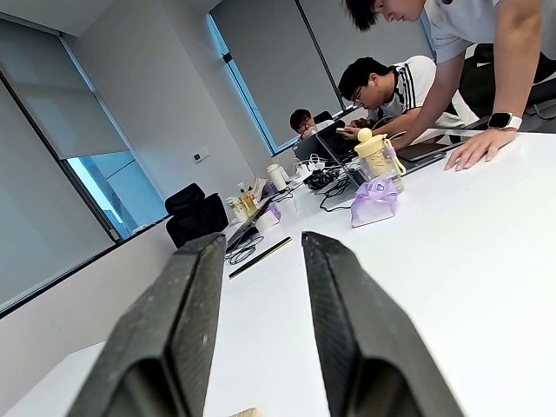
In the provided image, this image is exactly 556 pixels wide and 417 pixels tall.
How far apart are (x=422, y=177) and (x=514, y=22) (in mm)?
390

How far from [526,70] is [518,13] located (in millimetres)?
128

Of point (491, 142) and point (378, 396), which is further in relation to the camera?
point (491, 142)

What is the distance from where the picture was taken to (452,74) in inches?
34.76

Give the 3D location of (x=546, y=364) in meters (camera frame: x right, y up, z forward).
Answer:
(0.218, -0.112, 0.204)

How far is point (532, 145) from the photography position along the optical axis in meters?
0.567

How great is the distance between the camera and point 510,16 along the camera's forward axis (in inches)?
23.01

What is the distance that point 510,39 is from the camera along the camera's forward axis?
23.77 inches

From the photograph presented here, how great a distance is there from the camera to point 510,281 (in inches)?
11.63

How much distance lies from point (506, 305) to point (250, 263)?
59.3 cm

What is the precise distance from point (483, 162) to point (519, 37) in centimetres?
29.5

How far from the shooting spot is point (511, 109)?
25.31 inches

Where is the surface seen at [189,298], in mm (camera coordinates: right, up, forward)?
(-20, -18, 63)

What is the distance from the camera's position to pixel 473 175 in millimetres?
584

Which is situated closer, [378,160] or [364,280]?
[364,280]

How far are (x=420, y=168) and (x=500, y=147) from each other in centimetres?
19.5

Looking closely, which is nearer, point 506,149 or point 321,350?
point 321,350

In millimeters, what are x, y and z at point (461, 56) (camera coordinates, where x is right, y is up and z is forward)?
(616, 542, 852)

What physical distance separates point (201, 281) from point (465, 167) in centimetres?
76.2

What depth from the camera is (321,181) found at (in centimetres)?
117.1

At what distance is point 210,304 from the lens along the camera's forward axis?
7.7 centimetres
